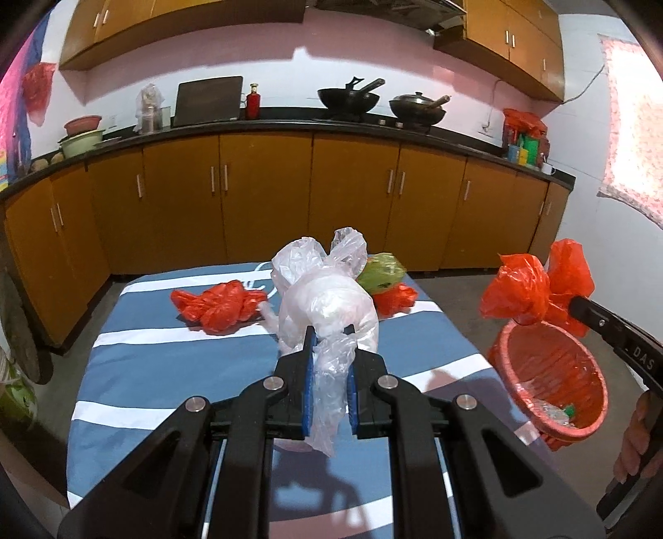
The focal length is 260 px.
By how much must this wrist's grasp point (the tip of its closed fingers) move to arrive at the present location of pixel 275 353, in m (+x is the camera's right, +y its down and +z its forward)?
(-0.068, 0.069, 0.167)

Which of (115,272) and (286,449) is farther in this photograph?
(115,272)

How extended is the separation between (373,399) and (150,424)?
263 mm

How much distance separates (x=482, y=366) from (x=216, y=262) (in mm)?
1138

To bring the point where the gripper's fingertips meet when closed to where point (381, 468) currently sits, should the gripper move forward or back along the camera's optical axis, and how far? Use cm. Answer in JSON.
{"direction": "forward", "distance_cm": 5.2}

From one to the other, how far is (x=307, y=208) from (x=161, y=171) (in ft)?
2.230

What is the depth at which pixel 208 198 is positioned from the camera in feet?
3.177

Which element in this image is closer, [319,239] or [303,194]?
[303,194]

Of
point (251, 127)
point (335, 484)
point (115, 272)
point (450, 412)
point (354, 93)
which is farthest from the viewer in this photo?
point (115, 272)

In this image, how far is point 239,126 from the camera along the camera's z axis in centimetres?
84.0

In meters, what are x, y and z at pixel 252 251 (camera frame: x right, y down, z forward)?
(-0.363, -0.082, 1.132)

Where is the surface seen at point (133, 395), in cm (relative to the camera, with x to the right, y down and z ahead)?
(-23.2, 14.8, 20.4)

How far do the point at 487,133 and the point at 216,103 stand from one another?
1.893 m

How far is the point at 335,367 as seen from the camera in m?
0.096

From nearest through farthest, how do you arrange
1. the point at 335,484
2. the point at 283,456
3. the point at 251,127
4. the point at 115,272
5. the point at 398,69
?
the point at 335,484 → the point at 283,456 → the point at 251,127 → the point at 115,272 → the point at 398,69

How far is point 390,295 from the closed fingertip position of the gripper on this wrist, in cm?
23.5

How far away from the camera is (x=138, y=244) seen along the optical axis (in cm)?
99.9

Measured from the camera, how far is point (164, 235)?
3.308 feet

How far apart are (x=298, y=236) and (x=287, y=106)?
2.714 ft

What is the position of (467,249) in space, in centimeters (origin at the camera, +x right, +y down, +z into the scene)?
(78.9, -11.6, 132.9)

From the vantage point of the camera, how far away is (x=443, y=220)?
1207mm

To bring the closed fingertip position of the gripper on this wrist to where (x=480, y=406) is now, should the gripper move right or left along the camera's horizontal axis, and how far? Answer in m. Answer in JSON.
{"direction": "right", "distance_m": 0.046}

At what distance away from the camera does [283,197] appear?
1.027 m

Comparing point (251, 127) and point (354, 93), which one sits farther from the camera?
point (354, 93)

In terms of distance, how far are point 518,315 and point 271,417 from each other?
0.165 meters

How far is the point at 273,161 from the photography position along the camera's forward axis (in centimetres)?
94.1

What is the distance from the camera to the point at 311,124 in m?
0.880
